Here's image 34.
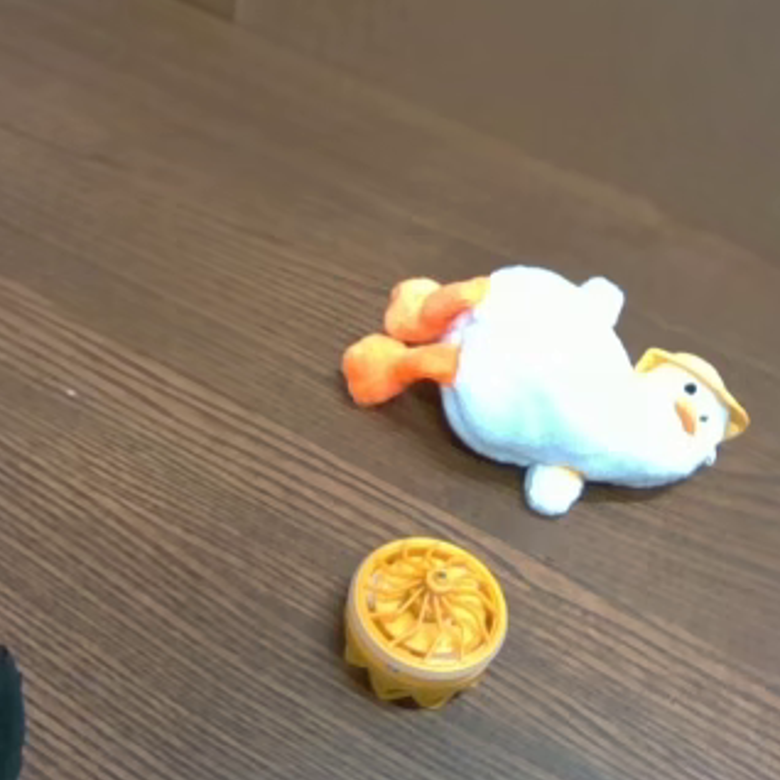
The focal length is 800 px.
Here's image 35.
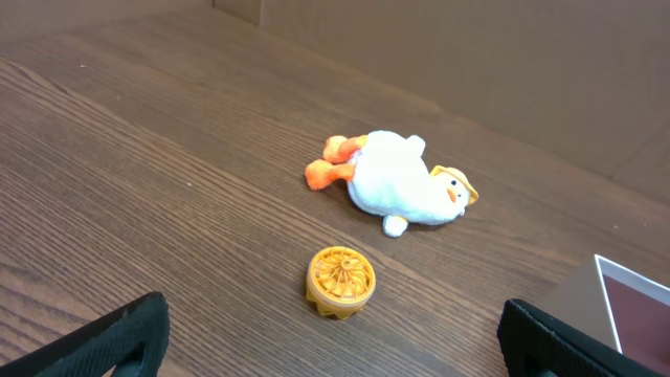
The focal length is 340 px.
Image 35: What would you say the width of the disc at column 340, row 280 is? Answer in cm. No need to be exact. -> 5 cm.
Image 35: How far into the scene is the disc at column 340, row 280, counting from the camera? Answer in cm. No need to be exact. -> 25 cm.
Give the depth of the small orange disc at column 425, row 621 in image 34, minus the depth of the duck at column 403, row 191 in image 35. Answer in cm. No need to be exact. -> -6 cm.
